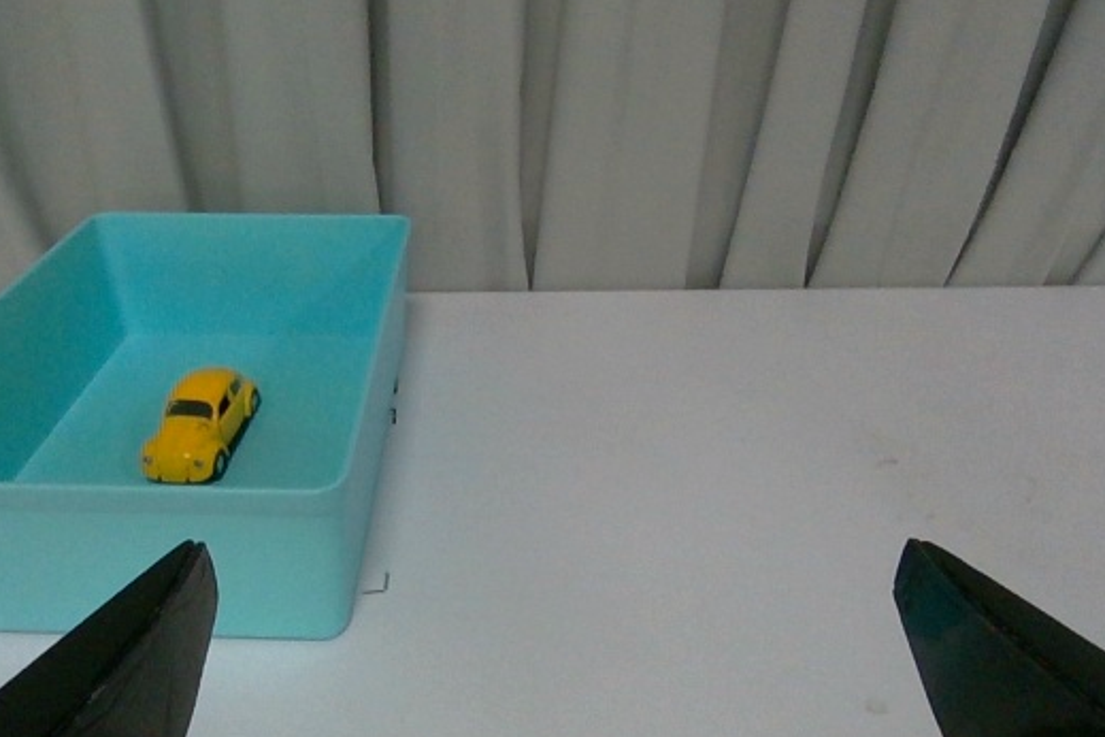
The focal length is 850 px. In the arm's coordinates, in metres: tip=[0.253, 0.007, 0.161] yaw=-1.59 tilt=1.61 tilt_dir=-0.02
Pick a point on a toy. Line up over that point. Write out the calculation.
Toy: at (213, 405)
Where the gripper would land: below the picture
Gap right in the picture ≈ -0.153 m
Gap up in the picture ≈ 0.351 m
Picture right, in the arm's axes = (cos(yaw), sin(yaw)) = (cos(-1.59), sin(-1.59)) = (-0.019, -1.000)
Picture up, in the arm's axes = (-sin(yaw), cos(yaw)) = (1.000, -0.019)
Move = gap right * picture right + gap up * picture up = -0.153 * (-0.019, -1.000) + 0.351 * (1.000, -0.019) = (0.354, 0.146) m
Target = tip + move = (0.253, 0.007) + (0.354, 0.146) = (0.607, 0.153) m
Distance to move = sqrt(0.354^2 + 0.146^2) = 0.383 m
Lined up before the move (within 0.02 m)? 0.383 >= 0.02, so no
